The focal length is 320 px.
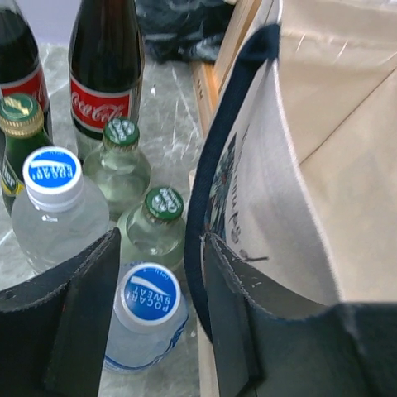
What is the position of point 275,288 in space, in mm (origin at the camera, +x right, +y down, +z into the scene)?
(20, 24, 88)

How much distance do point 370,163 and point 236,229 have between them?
185mm

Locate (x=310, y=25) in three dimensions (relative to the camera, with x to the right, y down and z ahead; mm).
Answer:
(84, -130, 247)

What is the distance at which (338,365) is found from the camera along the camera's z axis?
0.132ft

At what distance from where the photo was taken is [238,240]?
0.209 metres

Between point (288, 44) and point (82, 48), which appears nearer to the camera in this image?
point (82, 48)

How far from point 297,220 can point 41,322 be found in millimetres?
116

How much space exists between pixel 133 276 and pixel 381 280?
0.848 feet

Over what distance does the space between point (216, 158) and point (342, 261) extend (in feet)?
0.657

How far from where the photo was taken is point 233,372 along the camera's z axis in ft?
0.273

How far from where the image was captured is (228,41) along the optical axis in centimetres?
42.8

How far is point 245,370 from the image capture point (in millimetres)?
71

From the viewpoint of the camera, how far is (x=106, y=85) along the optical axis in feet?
0.814

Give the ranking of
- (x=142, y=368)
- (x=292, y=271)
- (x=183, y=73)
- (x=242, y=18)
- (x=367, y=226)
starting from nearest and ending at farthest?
(x=292, y=271), (x=142, y=368), (x=367, y=226), (x=242, y=18), (x=183, y=73)

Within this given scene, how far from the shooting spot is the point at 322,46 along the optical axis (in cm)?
26.3

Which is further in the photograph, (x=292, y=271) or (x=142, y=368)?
(x=142, y=368)

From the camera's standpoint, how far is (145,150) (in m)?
0.443
